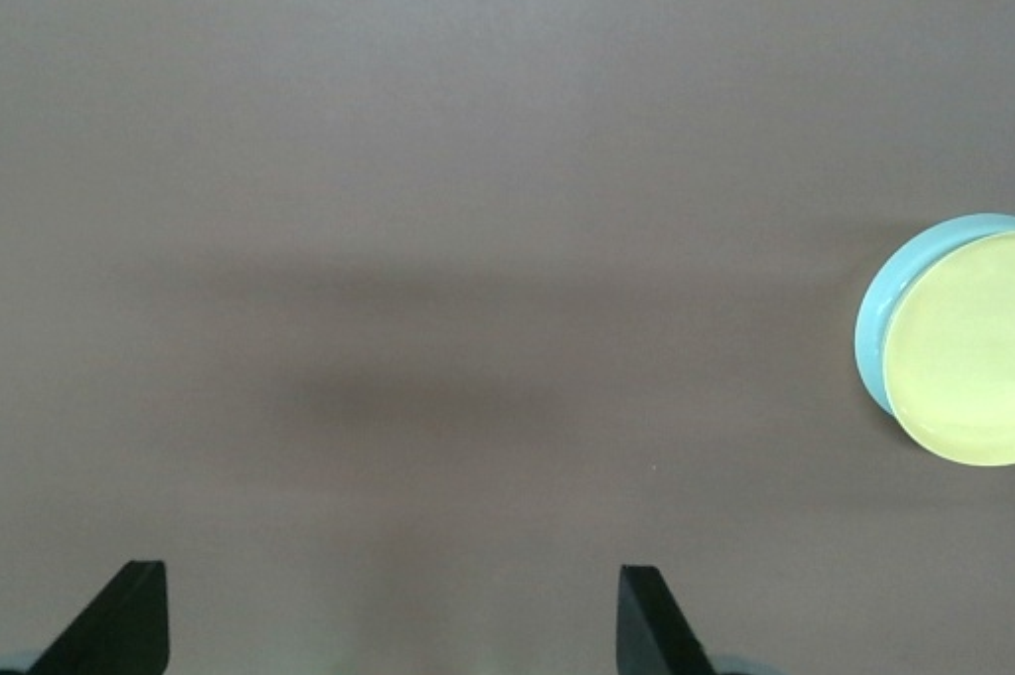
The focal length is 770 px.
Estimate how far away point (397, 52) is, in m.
0.546
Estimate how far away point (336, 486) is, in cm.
63.2
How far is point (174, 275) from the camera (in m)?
0.586
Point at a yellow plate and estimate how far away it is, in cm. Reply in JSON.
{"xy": [978, 328], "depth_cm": 59.1}
